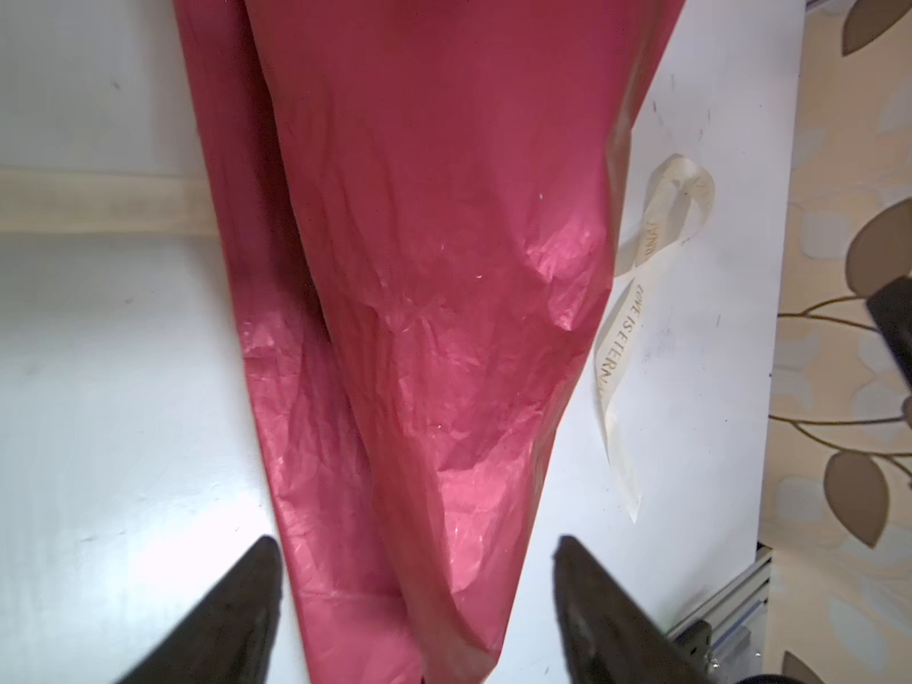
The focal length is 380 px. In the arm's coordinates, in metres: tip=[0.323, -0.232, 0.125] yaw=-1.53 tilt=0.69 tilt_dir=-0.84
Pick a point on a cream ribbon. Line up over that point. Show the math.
Cream ribbon: at (680, 183)
Spot straight below the gripper: (294, 445)
Offset right in the picture ~ 0.355 m
Offset up in the picture ~ 0.175 m
Picture right, in the arm's axes = (cos(yaw), sin(yaw)) = (cos(-1.53), sin(-1.53)) = (0.041, -0.999)
Picture up, in the arm's axes = (-sin(yaw), cos(yaw)) = (0.999, 0.041)
Move = offset right * picture right + offset up * picture up = 0.355 * (0.041, -0.999) + 0.175 * (0.999, 0.041) = (0.189, -0.347) m
Goal = tip + move = (0.323, -0.232) + (0.189, -0.347) = (0.512, -0.579) m
Length of the move = sqrt(0.189**2 + (-0.347)**2) = 0.395 m
Lined up to begin with (within 0.02 m)? 0.395 >= 0.02, so no
